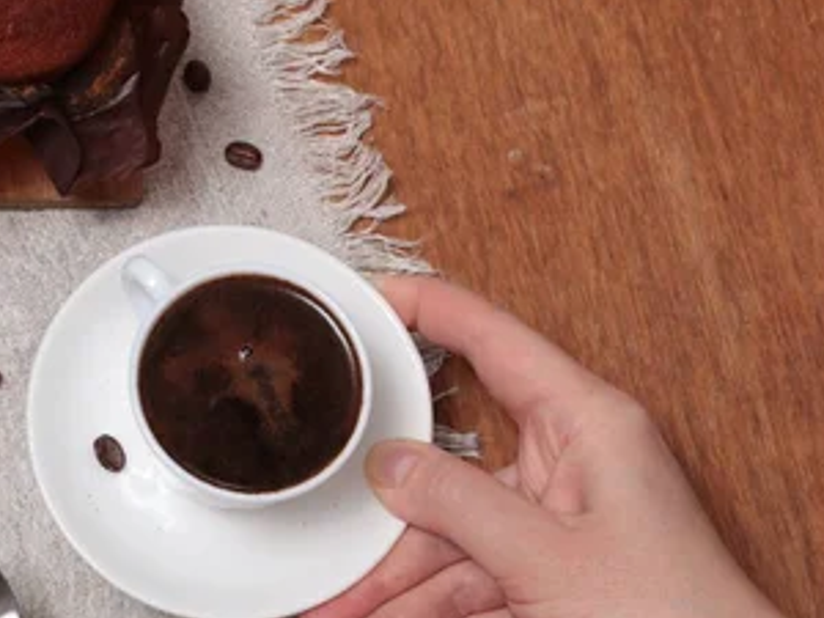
Question: Depth estimate for the black coffee in cup at pixel column 251, row 383, please.
Answer: 76.2 centimetres

Question: Would a 4 centimetres slot accommodate the white coffee cup at pixel column 157, row 303 widthwise? Reply YES or NO.
Answer: NO

Question: How wide is the white saucer at pixel column 155, row 506 from the gripper's point of view?
Answer: 12.1 centimetres

Question: Looking at the picture, what's the actual width of the black coffee in cup at pixel column 251, row 383?
Answer: 6.5 centimetres

